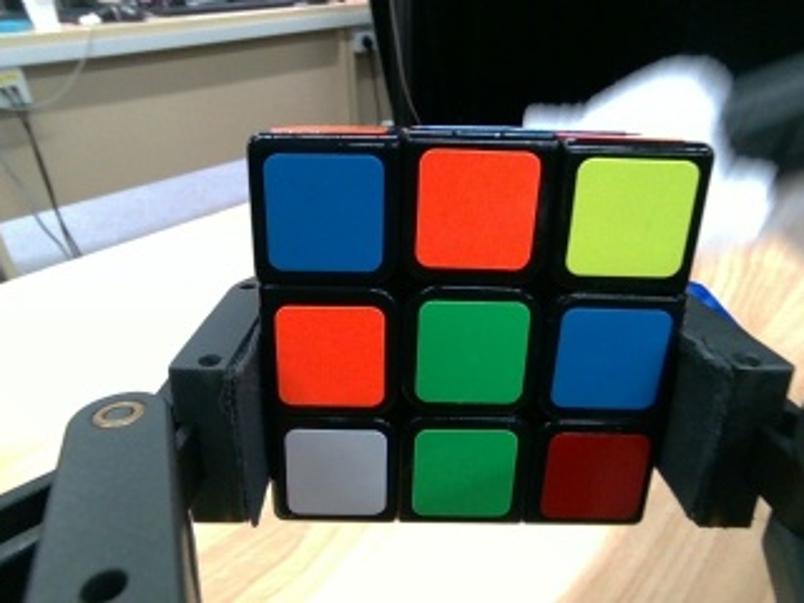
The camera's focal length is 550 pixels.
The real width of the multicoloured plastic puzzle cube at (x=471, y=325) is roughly 62 millimeters.
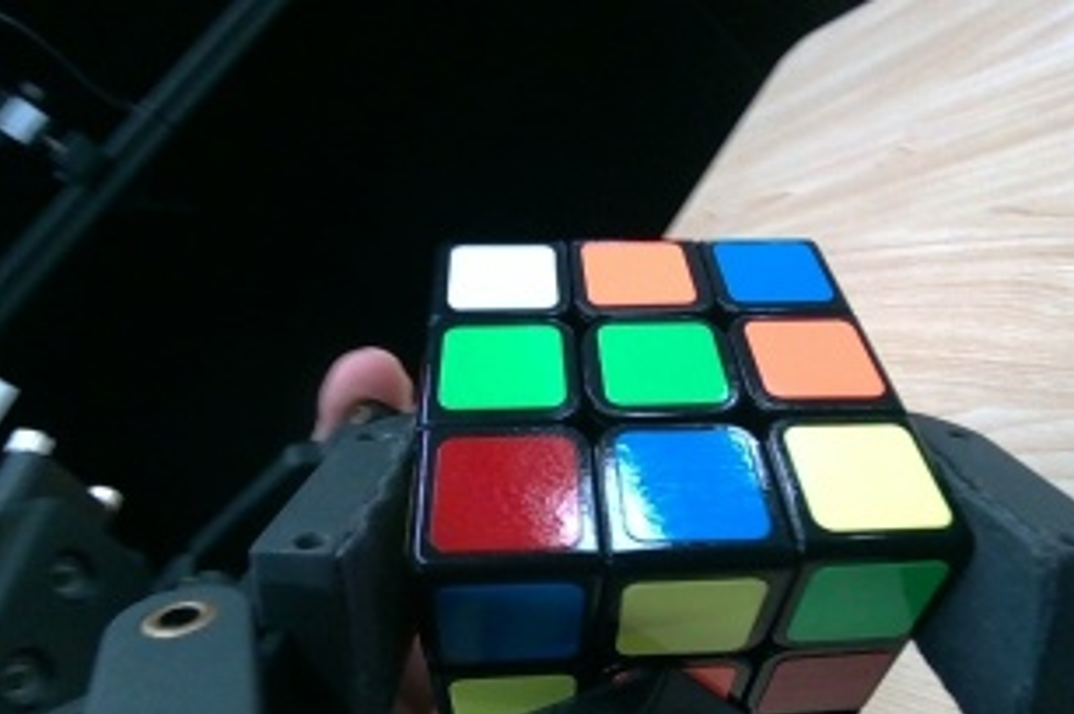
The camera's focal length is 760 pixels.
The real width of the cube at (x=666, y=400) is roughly 54 millimeters.
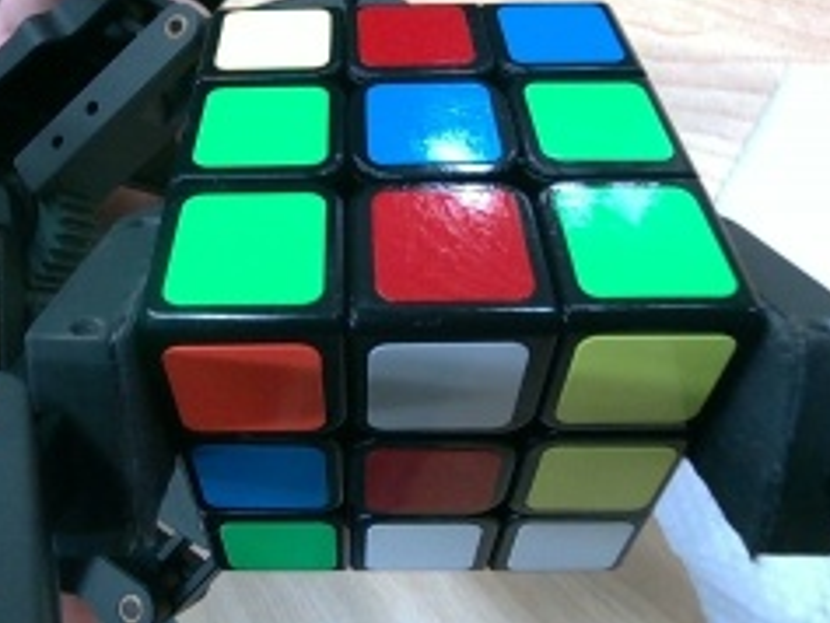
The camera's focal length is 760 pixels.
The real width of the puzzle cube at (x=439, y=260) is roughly 56 millimeters.
